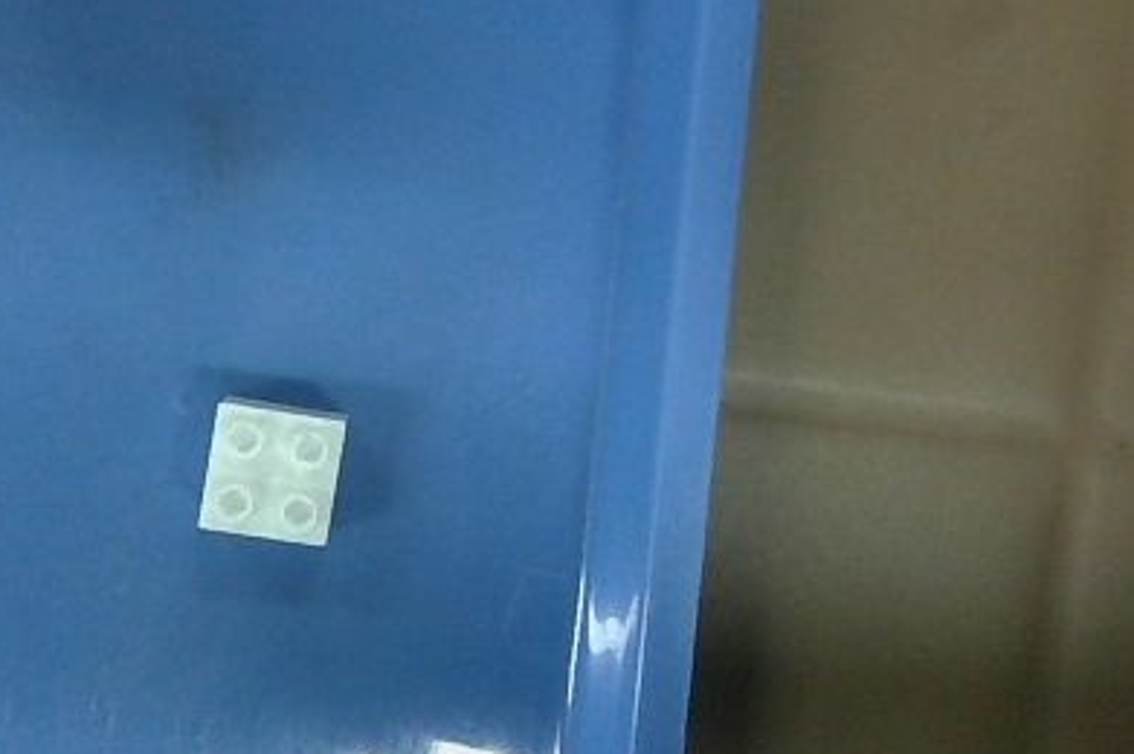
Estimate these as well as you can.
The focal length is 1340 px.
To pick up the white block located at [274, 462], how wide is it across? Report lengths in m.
roughly 0.030 metres
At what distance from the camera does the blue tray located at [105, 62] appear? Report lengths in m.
roughly 0.342 metres
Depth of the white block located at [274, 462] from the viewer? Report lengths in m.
roughly 0.332 metres
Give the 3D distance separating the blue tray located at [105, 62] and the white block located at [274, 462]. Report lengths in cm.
roughly 11.1 centimetres
